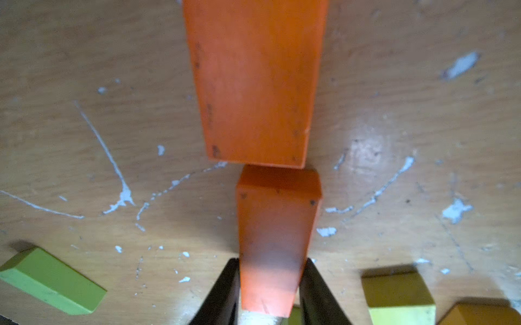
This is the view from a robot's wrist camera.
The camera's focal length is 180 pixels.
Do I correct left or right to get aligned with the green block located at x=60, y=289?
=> Left
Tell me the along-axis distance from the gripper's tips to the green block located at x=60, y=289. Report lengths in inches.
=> About 0.6 in
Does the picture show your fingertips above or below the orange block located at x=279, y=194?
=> Below
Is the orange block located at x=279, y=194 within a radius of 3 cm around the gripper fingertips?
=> No
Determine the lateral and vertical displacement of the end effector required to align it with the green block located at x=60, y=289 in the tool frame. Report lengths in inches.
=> Left: 5.7 in, down: 1.7 in
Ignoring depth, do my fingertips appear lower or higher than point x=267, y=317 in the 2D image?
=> Higher
